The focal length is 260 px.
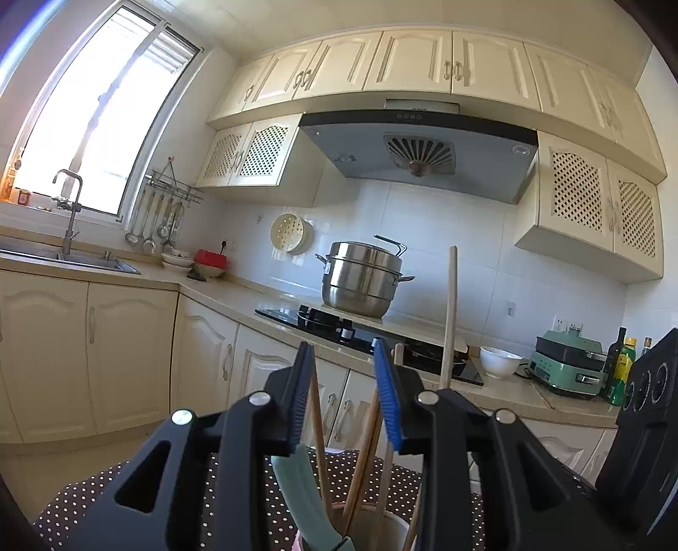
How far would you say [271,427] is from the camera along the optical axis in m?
0.070

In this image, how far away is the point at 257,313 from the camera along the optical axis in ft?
2.829

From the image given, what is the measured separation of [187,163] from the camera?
1.332m

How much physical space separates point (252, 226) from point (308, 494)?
5.456 feet

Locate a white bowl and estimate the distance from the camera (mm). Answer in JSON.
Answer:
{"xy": [500, 360], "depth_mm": 647}

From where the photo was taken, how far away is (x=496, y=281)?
3.321 ft

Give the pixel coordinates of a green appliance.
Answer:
(568, 365)

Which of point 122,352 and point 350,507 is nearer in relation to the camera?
point 350,507

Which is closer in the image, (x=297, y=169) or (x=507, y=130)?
(x=507, y=130)

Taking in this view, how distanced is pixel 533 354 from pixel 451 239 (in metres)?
0.627

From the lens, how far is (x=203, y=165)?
144.1cm

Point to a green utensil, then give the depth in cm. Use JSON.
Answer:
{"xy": [297, 483], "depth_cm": 10.5}

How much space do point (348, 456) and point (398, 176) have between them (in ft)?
3.896

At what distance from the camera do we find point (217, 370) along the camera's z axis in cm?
84.6

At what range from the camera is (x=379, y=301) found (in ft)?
2.989

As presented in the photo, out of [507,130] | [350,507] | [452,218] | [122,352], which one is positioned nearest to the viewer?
[350,507]

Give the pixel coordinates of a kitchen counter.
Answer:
(237, 301)

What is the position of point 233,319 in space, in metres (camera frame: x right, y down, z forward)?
(-0.363, 0.121, 0.823)

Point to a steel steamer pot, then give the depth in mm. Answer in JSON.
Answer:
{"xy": [365, 280], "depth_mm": 889}

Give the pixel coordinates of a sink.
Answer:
(64, 259)

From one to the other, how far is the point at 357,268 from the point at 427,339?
34.1cm

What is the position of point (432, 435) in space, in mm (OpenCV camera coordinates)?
(25, 43, 61)

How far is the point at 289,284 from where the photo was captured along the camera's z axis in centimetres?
144.4
